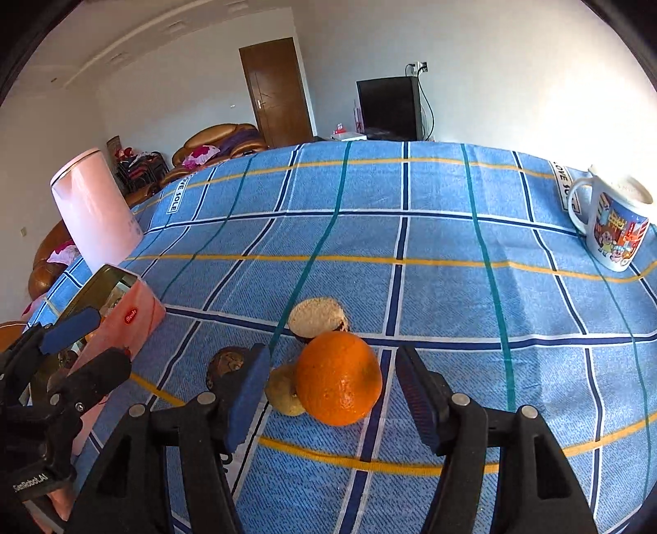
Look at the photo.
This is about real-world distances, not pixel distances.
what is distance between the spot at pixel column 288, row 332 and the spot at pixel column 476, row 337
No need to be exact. 13 centimetres
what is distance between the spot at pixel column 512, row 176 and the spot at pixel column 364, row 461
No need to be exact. 33 centimetres
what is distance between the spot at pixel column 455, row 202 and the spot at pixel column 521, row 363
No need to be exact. 19 centimetres
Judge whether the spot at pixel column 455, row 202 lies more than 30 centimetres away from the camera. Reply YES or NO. NO
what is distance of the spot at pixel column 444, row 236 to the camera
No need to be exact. 22 centimetres
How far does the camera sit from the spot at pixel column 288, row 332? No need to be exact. 17 centimetres
